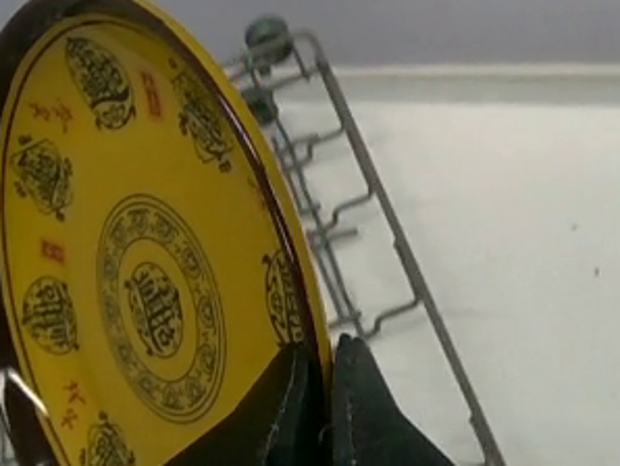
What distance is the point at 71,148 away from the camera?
20.2 cm

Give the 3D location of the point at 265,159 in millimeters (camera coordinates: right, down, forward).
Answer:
(-7, -12, 140)

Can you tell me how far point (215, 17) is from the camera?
0.59 metres

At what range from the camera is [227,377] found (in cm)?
17.6

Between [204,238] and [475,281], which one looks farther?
[475,281]

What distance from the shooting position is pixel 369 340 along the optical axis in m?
0.49

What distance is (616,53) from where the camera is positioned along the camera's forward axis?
530 millimetres

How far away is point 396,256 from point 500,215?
0.07 metres

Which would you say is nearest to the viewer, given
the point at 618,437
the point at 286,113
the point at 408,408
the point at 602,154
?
the point at 618,437

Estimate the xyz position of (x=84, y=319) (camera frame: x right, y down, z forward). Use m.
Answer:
(-0.058, 0.023, 0.216)

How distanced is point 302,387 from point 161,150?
0.07 m

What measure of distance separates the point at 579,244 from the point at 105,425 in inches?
13.59

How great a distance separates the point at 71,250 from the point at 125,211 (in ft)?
0.10

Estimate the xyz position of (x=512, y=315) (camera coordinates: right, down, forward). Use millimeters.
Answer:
(119, 48, 474)

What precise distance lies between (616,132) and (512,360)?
166mm

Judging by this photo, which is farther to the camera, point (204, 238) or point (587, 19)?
point (587, 19)

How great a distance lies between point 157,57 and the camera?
0.17 meters

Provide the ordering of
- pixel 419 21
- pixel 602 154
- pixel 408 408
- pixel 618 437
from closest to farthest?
1. pixel 618 437
2. pixel 408 408
3. pixel 602 154
4. pixel 419 21

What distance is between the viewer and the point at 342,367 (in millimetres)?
128

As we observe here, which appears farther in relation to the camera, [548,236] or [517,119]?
[517,119]

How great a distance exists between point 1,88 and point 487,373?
0.33m

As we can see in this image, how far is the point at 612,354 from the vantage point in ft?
1.46

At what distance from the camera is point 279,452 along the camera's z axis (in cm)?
9.9
